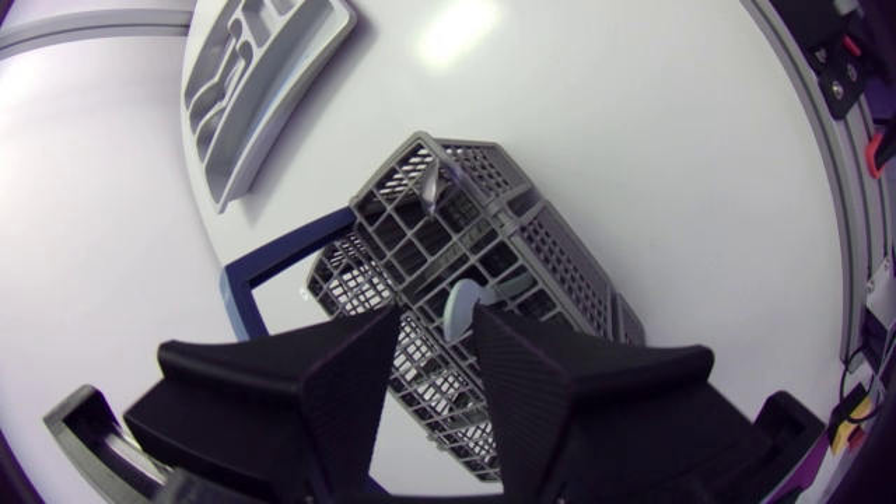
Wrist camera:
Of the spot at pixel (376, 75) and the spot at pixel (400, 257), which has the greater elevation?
spot at pixel (400, 257)
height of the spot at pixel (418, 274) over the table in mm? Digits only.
120
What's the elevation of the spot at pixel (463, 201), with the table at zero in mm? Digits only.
116
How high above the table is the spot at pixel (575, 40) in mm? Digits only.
0
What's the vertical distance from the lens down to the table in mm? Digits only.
253
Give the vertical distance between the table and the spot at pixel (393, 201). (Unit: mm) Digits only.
118
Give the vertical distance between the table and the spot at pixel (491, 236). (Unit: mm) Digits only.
117
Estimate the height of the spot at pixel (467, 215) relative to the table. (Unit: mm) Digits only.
117
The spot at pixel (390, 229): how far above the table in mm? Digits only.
114
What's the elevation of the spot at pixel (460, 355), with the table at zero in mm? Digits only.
120
